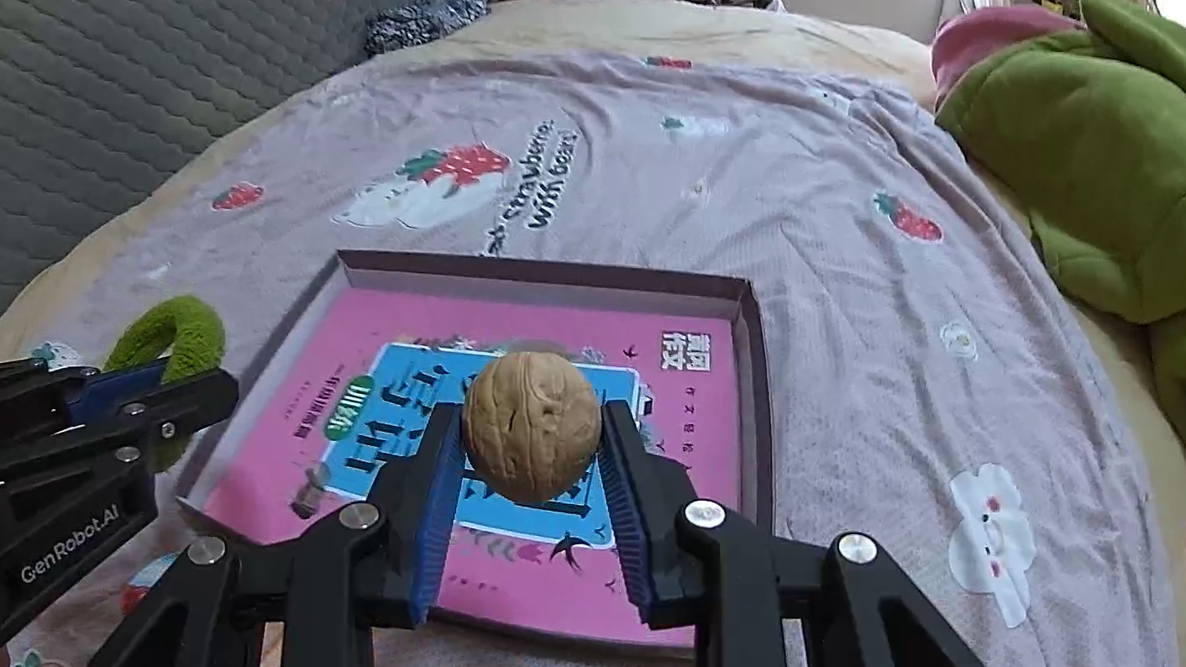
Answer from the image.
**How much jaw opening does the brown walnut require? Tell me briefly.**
From the image, the width of the brown walnut is estimated at 3.0 cm.

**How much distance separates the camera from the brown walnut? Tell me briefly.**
In camera coordinates, the brown walnut has a depth of 10.7 cm.

